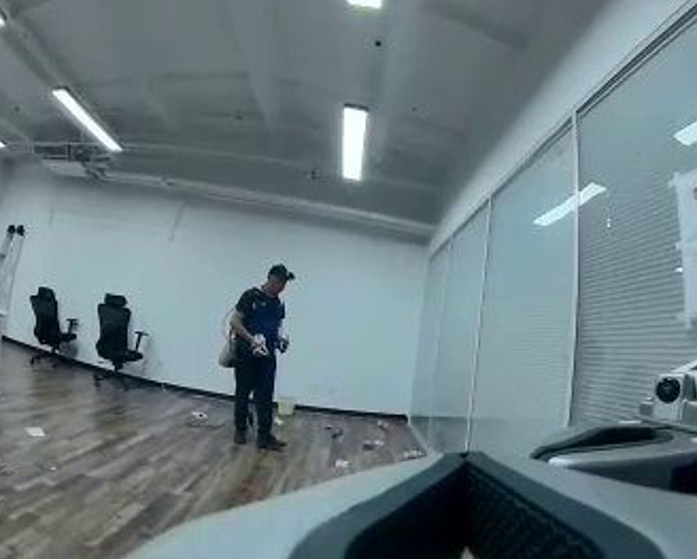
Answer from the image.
> Out of the spot at pixel [596, 134] and the spot at pixel [366, 126], which one is the farther away?
the spot at pixel [366, 126]
> Out of the spot at pixel [500, 434] and the spot at pixel [345, 290], which one is the farther away?
the spot at pixel [345, 290]
> Give the 3D distance separating the spot at pixel [351, 268] and the spot at pixel [500, 434].
roughly 3.30 meters
> please estimate depth for the spot at pixel [190, 171]
roughly 4.65 meters
> Say the depth of the spot at pixel [202, 358].
roughly 4.39 meters
> I want to know how far the spot at pixel [351, 268] is from the camera.
roughly 4.59 meters
